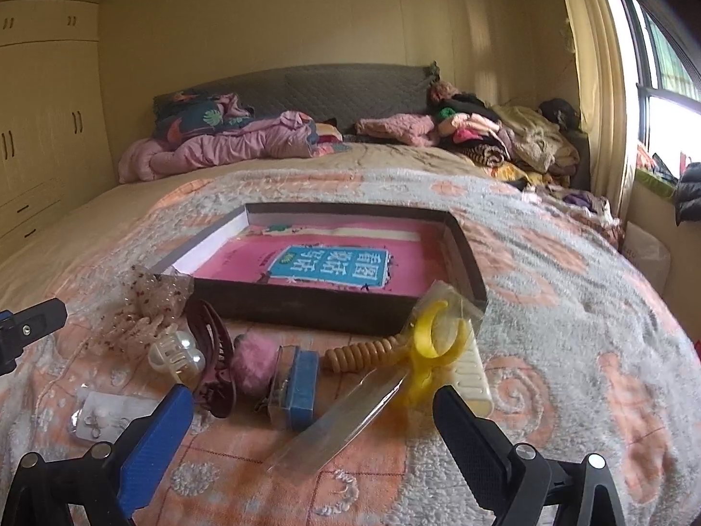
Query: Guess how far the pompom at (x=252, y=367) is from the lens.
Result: 16.8 centimetres
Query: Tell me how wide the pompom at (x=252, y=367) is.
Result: 2.6 centimetres
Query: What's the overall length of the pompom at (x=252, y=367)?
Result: 3.8 centimetres
